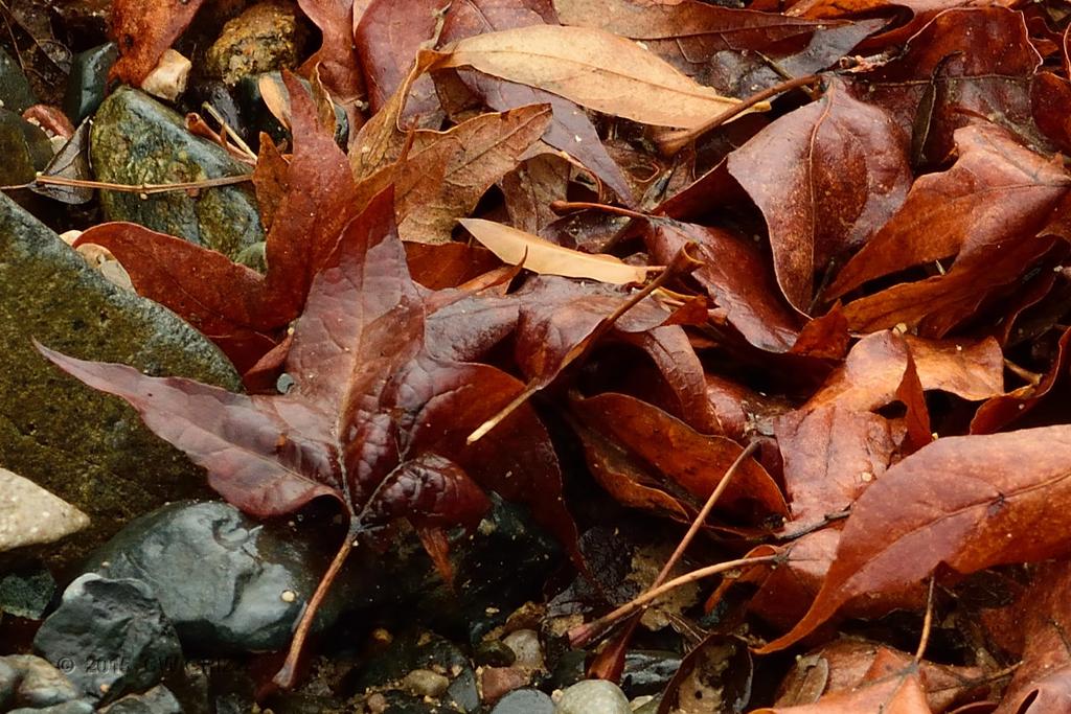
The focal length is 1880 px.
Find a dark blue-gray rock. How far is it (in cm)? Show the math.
Position in the image: (221, 574)
Edges: (109, 542), (337, 608)
Span in pixels = √((337 − 109)² + (608 − 542)²) = 237 px
True span ≈ 6.5 cm
Distance from the camera = focal length × true span ÷ span in pixels = 1880 × 6.5 ÷ 237 = 51.6 cm
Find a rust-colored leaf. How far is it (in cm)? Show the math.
Position in the image: (822, 184)
Edges: (782, 289), (857, 100)
Span in pixels = √((857 − 782)² + (289 − 100)²) = 203 px
True span ≈ 6.4 cm
Distance from the camera = focal length × true span ÷ span in pixels = 1880 × 6.4 ÷ 203 = 59.3 cm
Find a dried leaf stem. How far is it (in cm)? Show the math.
Position in the image: (590, 341)
Edges: (469, 443), (690, 257)
Span in pixels = √((690 − 469)² + (443 − 257)²) = 289 px
True span ≈ 8.2 cm
Distance from the camera = focal length × true span ÷ span in pixels = 1880 × 8.2 ÷ 289 = 53.3 cm
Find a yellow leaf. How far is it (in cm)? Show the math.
Position in the image: (591, 73)
Edges: (428, 50), (765, 108)
Span in pixels = √((765 − 428)² + (108 − 50)²) = 342 px
True span ≈ 11.0 cm
Distance from the camera = focal length × true span ÷ span in pixels = 1880 × 11.0 ÷ 342 = 60.5 cm
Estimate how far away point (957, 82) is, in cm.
61.4
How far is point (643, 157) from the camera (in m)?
0.626
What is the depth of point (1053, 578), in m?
0.520
